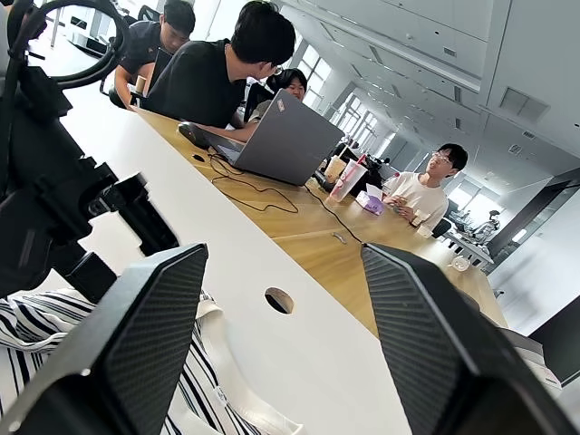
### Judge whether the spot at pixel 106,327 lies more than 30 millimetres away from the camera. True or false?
true

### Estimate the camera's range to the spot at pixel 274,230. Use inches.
22.3 inches

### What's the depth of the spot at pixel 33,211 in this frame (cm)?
14.2 centimetres

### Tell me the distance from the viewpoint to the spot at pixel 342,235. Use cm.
78.1 centimetres

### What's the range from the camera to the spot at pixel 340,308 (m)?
0.451 metres

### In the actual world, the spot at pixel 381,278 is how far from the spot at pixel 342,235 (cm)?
70.4 centimetres

